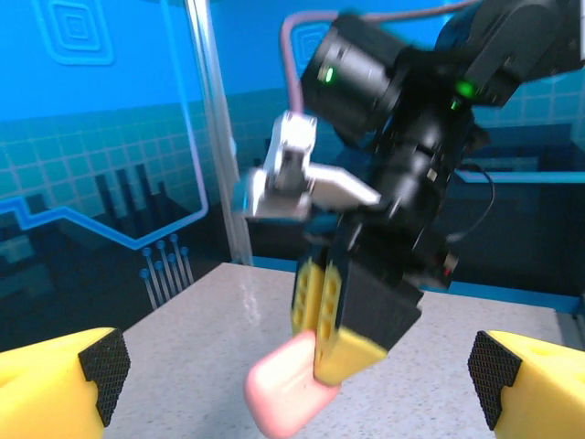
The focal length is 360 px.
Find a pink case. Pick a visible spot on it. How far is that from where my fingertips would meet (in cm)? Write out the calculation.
Where the fingertips would meet: at (297, 349), depth ≈ 9.3 cm
Pink case: at (283, 395), depth ≈ 19.2 cm
Forward = object depth - fingertip depth = 19.2 - 9.3 = 9.9 cm
Right of the fingertips ≈ -0.6 cm
Down from the fingertips ≈ 6.2 cm
Total distance = sqrt(forward^2 + right^2 + down^2) = sqrt(9.9^2 + (-0.6)^2 + 6.2^2) = 11.7 cm
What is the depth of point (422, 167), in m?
0.224
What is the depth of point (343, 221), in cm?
21.4
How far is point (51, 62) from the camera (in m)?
0.548
